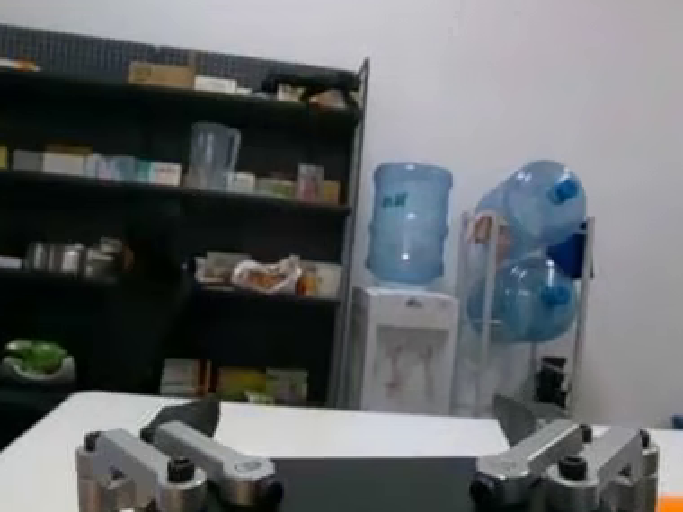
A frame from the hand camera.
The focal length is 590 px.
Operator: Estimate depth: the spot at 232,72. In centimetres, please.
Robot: 213.4 centimetres.
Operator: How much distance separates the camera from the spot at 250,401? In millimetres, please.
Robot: 1900 millimetres.
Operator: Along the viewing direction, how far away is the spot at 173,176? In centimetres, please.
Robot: 198.2 centimetres.
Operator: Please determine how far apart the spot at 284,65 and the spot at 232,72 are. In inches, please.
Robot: 7.5 inches.
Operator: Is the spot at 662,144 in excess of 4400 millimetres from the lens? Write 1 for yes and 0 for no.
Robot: 0
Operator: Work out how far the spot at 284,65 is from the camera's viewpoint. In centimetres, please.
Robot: 216.1 centimetres.
